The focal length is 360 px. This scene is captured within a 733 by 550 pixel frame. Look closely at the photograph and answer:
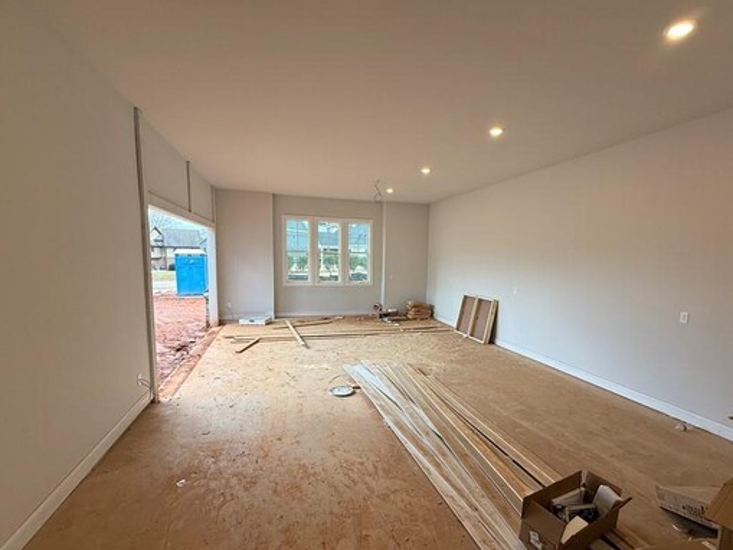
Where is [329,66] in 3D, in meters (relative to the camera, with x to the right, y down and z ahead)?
(-0.22, -1.36, 2.56)

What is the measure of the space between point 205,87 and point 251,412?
8.76 feet

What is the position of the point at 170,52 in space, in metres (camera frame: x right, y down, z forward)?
(-1.19, -1.37, 2.51)

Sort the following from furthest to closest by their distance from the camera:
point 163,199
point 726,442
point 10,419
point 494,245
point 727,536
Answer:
point 494,245 > point 163,199 > point 726,442 > point 10,419 > point 727,536

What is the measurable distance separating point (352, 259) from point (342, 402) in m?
5.10

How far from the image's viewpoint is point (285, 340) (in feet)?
19.7

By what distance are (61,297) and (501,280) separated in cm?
534

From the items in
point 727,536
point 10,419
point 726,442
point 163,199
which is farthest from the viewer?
point 163,199

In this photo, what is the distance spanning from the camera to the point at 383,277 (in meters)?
8.35

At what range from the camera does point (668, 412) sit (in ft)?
10.0

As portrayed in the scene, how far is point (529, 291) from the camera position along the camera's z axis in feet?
16.9

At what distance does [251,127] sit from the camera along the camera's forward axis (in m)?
3.84

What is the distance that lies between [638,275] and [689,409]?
52.6 inches

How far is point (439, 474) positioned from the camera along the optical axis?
225 centimetres

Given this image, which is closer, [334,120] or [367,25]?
[367,25]

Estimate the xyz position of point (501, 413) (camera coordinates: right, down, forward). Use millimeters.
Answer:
(1271, 1300, 3160)

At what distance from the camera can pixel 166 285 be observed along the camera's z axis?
14.3 metres

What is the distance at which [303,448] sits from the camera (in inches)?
105

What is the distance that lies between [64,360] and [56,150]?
1181 millimetres

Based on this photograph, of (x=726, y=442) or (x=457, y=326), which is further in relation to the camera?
(x=457, y=326)

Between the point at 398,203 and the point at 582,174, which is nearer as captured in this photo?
the point at 582,174

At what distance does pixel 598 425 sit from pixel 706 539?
4.88ft

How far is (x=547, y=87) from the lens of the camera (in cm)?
262
